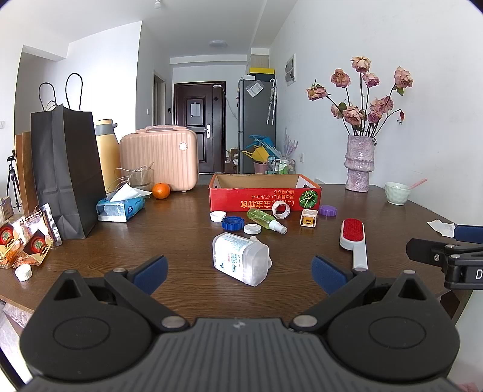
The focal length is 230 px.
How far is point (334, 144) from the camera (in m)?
1.521
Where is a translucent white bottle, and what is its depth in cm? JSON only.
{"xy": [242, 257], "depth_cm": 32.0}
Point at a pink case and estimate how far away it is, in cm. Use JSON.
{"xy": [168, 146], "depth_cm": 77.9}
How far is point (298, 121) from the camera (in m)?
2.262
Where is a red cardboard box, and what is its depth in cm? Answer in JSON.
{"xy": [232, 192], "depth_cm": 62.6}
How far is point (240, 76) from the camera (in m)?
4.500
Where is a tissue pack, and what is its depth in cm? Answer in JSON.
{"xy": [109, 211], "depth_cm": 55.2}
